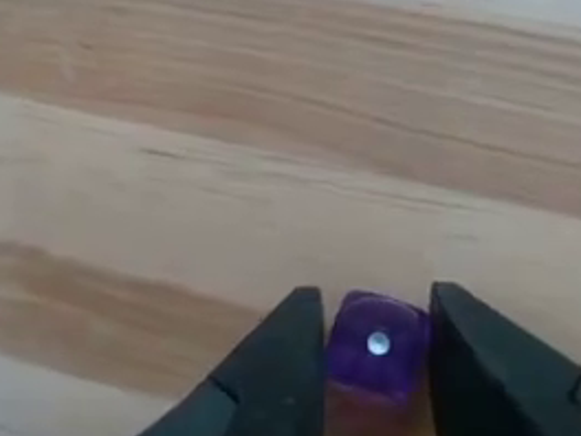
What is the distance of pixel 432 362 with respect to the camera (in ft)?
0.316

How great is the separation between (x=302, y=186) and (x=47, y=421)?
5.6 cm

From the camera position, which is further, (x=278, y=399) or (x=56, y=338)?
(x=56, y=338)

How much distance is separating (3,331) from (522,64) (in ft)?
0.328

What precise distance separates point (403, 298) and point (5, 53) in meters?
0.085

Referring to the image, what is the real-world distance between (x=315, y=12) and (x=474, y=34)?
0.095 ft

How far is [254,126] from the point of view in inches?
4.93

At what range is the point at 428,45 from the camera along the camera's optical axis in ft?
0.415

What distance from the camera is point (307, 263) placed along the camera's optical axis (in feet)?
0.389

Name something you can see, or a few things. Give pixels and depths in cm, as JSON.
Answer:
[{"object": "purple die", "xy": [375, 351], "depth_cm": 10.2}]

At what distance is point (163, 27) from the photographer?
0.131 meters

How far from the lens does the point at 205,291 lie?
0.119m

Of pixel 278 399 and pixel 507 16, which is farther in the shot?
pixel 507 16

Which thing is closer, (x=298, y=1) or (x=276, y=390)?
(x=276, y=390)

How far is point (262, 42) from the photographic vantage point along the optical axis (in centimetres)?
12.9

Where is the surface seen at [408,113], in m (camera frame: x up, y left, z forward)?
(0.018, -0.021, 0.124)

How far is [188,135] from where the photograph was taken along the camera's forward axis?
0.126 metres

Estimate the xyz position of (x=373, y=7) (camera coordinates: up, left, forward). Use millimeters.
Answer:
(39, -15, 129)
